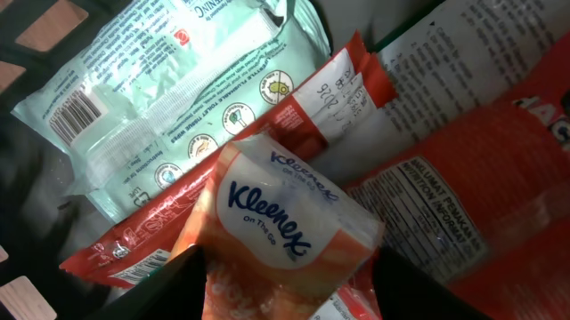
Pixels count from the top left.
How far apart are the fingertips and the packet at (288, 236) (mm)? Roughly is fine.
=> Around 18 mm
How far past the fingertips, in the pointing direction, is the pale green wipes pack at (116, 110) (mm)? Roughly is fine.
=> Around 41 mm
relative position of the barcode at (77, 112) wrt fingertips in gripper coords
(Unit: mm) Roughly is fine.
=> 84 mm left, 39 mm up and 41 mm forward
I need to point straight at the pale green wipes pack at (116, 110). How much left/right, how much up/down (mm)? Roughly is fine.
=> 67 mm left and 40 mm up
